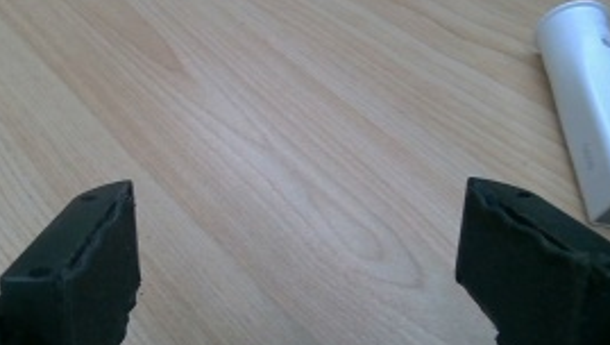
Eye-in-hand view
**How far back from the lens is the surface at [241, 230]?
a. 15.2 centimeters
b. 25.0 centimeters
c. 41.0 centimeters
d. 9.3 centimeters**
a

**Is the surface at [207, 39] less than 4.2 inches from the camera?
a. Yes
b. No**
b

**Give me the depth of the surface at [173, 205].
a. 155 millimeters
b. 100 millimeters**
a

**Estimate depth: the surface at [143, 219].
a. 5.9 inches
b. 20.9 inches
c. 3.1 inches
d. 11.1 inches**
a

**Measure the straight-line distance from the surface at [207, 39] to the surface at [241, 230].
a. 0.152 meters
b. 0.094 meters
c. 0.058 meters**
b

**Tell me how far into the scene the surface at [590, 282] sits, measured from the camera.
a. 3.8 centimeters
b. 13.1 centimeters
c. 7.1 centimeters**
c

